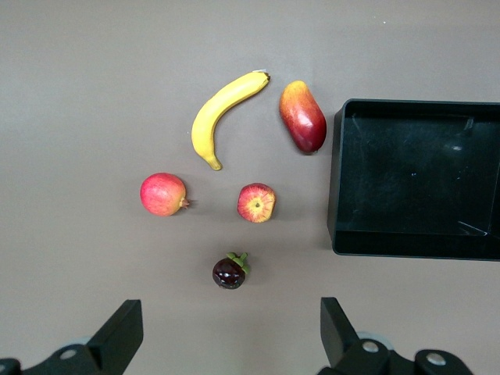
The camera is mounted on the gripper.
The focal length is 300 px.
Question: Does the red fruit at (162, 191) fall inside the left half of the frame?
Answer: Yes

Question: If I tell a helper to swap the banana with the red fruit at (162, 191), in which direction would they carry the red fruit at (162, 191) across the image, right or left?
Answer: Right

